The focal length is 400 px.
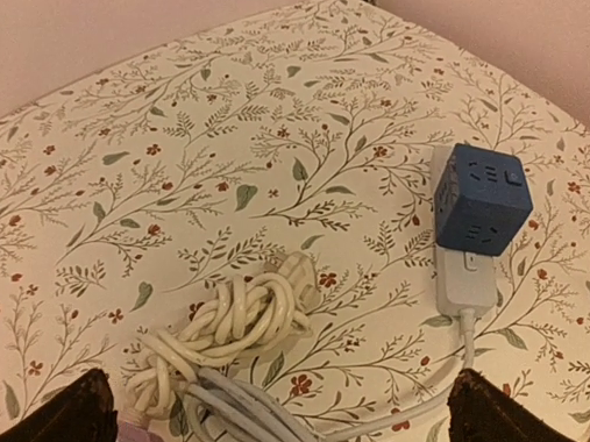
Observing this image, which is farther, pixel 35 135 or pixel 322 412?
pixel 35 135

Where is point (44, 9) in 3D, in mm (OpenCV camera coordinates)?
(-334, -278, 403)

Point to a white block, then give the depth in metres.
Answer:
(466, 282), 0.282 metres

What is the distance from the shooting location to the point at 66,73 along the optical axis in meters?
0.489

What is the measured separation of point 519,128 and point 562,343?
0.282m

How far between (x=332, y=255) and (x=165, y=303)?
0.141 m

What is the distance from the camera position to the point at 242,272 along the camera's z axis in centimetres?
31.9

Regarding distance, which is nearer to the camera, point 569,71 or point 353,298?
point 353,298

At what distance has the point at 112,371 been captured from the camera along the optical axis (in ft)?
0.860

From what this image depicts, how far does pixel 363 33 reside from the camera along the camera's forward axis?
582 millimetres

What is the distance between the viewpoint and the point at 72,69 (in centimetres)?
49.1

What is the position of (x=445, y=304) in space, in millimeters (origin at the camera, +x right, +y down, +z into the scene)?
(113, 64, 282)

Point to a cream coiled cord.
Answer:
(220, 330)

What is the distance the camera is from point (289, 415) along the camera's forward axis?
23.2 centimetres

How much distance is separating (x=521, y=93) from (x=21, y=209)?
0.659 m

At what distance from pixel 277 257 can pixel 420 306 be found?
0.123 metres

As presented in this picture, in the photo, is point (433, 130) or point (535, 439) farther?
point (433, 130)

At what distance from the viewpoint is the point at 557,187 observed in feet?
1.243

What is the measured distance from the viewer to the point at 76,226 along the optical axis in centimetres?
34.3

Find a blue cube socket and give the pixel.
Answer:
(480,198)
